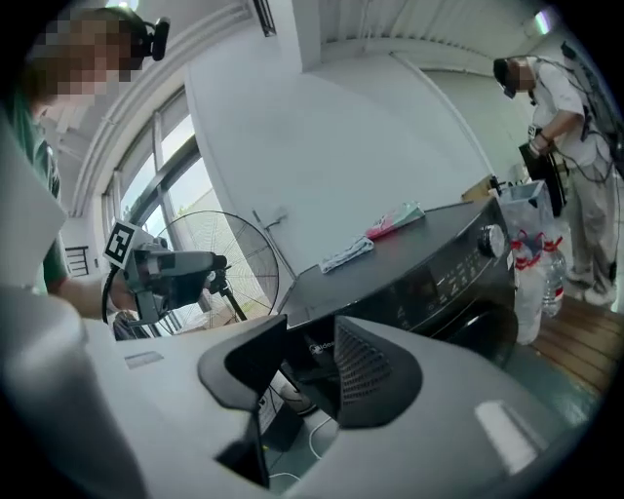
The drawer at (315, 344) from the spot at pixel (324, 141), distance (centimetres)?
113.3 cm.
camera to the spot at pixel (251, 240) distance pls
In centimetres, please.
97.9 cm.
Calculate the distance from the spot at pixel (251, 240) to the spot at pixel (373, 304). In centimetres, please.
93.3 cm.
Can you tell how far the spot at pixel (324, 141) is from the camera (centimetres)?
91.3 cm.
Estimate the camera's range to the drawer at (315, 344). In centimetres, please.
21.3 cm.
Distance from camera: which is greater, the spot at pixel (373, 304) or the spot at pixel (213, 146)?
The spot at pixel (213, 146).
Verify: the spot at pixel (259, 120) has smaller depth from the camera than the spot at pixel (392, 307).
No.
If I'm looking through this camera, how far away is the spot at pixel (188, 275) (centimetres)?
16.1 cm.
